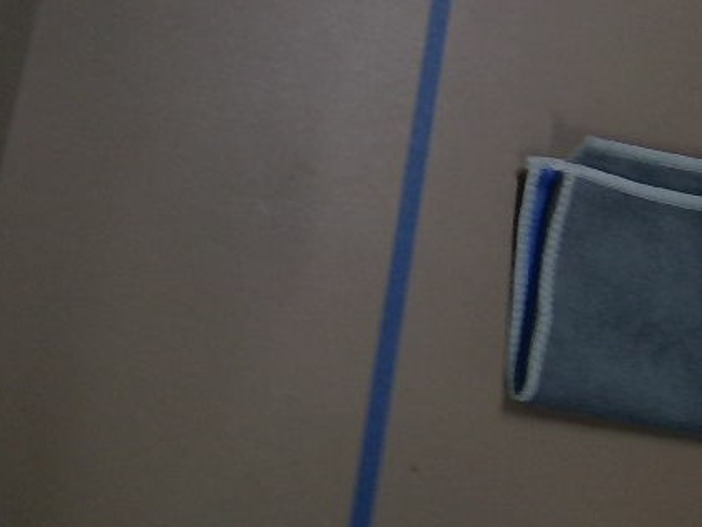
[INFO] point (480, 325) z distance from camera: 37 cm
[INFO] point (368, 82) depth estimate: 38 cm
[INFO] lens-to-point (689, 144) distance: 41 cm
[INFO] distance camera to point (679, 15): 42 cm
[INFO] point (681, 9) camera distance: 42 cm
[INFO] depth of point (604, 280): 38 cm
